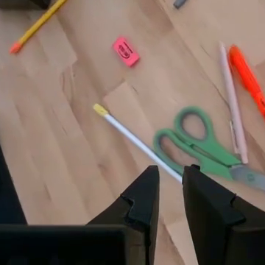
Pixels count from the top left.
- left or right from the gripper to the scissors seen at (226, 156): right
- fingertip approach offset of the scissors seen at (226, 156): 5.7 inches
